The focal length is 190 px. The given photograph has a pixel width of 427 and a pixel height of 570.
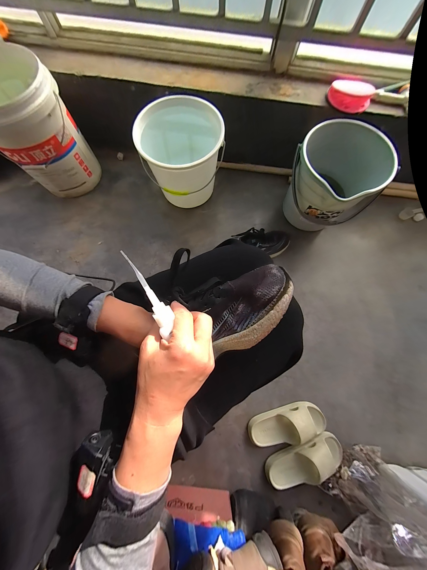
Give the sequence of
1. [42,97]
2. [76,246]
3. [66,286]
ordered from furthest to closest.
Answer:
[76,246]
[42,97]
[66,286]

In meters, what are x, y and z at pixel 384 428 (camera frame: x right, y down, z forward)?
(0.580, 0.485, 0.628)

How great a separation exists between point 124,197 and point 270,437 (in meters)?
1.10

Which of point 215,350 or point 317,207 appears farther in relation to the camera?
point 317,207

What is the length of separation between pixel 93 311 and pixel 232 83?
0.90 m

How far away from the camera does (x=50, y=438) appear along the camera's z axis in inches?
7.90

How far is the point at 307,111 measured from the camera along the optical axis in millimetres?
676

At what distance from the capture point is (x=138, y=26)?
0.58 metres

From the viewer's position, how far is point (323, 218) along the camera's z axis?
2.298 ft

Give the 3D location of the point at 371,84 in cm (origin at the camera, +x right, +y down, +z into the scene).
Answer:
(54.5, -69.2, 64.1)

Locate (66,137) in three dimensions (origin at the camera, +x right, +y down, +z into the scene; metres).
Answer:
(-0.506, -0.506, 0.637)

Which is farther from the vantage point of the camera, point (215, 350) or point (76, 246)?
point (76, 246)

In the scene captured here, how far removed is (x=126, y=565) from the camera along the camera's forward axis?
0.515ft

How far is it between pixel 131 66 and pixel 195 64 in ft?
0.74

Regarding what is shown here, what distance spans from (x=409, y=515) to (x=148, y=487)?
2.161 feet

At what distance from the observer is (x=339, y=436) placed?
0.61 m

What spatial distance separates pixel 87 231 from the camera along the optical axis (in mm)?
801

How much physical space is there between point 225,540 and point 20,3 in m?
1.53

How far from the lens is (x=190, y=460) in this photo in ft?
2.02

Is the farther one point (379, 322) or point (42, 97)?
point (379, 322)

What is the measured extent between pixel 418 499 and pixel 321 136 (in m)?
1.07

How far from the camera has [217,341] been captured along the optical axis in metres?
0.26

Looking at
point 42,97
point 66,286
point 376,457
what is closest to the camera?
point 66,286
